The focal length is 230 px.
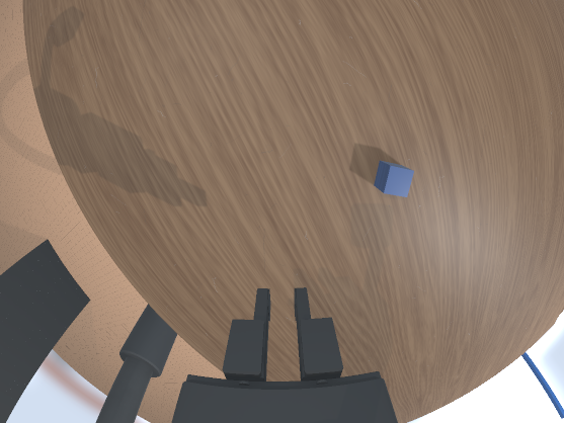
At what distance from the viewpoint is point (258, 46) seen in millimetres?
159

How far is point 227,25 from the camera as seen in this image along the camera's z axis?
0.151m

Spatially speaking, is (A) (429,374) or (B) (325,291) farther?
(A) (429,374)

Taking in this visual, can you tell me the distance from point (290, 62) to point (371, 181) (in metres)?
0.127

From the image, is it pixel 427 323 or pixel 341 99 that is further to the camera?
pixel 427 323

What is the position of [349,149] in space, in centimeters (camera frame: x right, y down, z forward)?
(5.9, -5.4, 19.2)

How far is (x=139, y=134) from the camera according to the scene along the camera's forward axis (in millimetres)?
186

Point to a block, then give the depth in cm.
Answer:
(393,178), 17.7 cm

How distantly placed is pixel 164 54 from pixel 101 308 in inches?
74.76

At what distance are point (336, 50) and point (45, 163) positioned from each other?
1.658 m

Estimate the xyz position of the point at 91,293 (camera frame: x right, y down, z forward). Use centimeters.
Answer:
(-139.1, 61.4, 124.0)

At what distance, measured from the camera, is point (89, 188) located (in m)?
0.207

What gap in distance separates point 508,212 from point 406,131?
213mm

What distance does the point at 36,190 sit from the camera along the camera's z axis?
942 millimetres

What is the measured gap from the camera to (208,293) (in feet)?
0.838

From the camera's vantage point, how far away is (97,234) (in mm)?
229

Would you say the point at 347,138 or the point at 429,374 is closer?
the point at 347,138

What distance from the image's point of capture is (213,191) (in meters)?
0.208
